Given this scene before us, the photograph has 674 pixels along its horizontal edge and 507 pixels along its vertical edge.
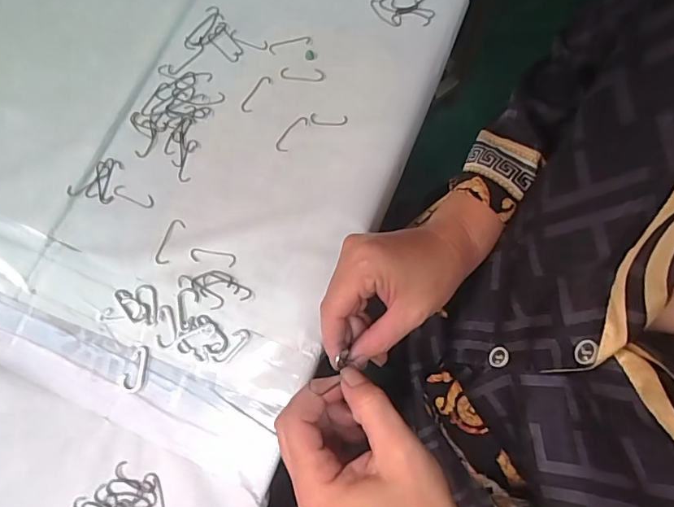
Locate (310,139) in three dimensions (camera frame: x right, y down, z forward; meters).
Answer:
(-0.025, -0.106, 0.434)

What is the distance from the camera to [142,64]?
1.473 feet

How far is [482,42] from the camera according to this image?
151.7 centimetres

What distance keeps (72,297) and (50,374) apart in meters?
0.064

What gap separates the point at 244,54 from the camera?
0.455 metres

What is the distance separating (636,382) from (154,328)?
332 mm

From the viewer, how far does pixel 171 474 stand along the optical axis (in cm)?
35.9

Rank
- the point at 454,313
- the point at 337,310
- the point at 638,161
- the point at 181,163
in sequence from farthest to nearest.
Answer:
the point at 181,163 → the point at 454,313 → the point at 337,310 → the point at 638,161

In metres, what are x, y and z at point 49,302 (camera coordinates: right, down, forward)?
(-0.244, 0.041, 0.392)

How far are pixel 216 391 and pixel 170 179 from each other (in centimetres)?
19.2

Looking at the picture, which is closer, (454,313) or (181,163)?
(454,313)

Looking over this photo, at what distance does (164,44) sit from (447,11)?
0.940 ft

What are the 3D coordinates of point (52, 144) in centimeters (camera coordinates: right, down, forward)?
(-26.6, -10.2, 42.7)

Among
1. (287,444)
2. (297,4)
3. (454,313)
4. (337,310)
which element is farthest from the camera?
(297,4)

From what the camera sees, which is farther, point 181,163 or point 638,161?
point 181,163

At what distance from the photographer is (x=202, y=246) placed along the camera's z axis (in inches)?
15.96

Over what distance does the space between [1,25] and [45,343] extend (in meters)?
0.330

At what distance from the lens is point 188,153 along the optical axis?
1.405 feet

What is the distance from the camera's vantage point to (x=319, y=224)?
1.343 feet

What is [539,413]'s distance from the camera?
0.278 meters

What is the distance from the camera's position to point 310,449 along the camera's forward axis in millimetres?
252

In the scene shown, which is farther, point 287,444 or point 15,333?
point 15,333

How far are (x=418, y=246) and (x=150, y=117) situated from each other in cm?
29.7
